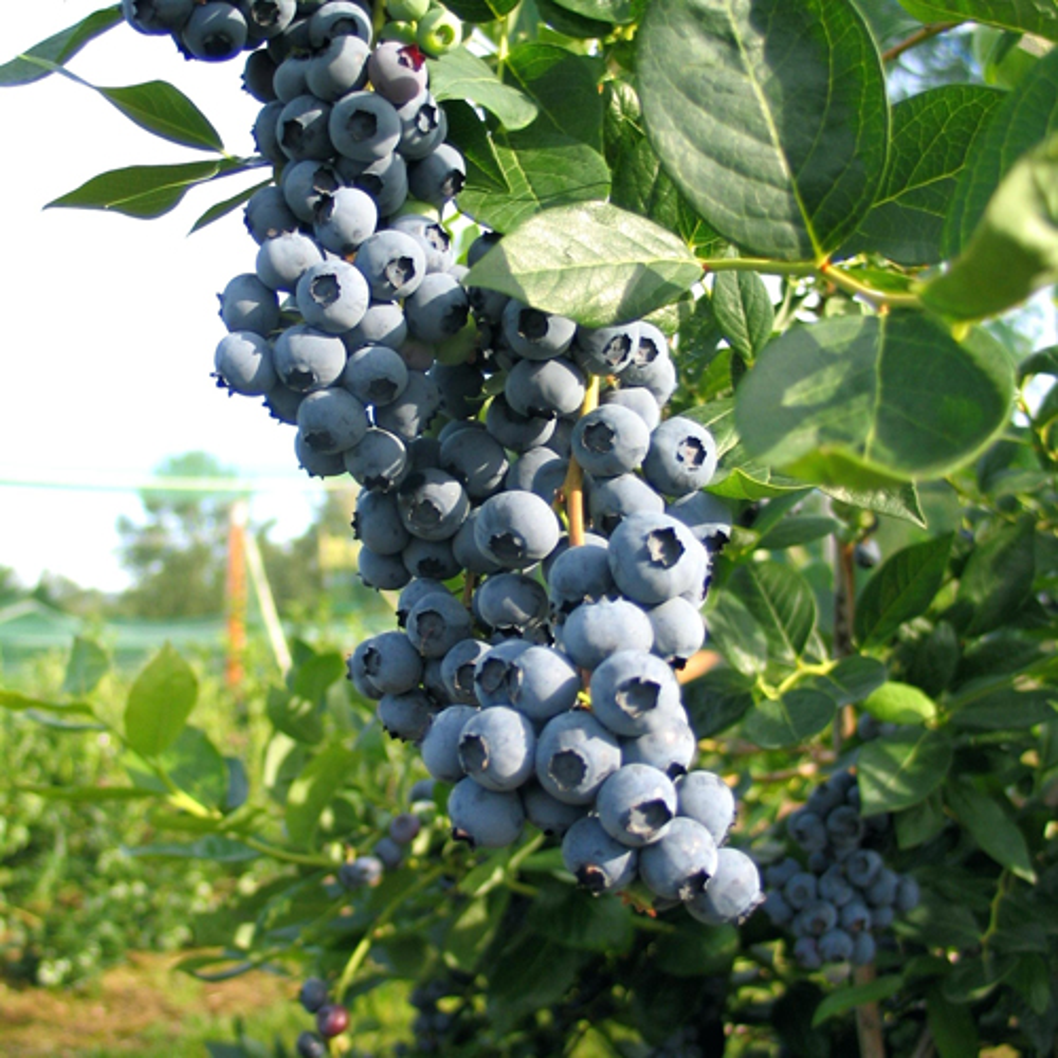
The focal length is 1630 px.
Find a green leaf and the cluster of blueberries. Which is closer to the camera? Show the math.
Green leaf: pixel (872, 400), depth ≈ 30.0 cm
Cluster of blueberries: pixel (836, 879), depth ≈ 54.6 cm
Depths: 30.0 < 54.6
Closer to the camera: green leaf
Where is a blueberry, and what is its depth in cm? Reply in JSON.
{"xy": [574, 758], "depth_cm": 32.4}
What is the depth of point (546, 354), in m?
0.355
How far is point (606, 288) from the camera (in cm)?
34.2
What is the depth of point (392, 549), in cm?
38.5
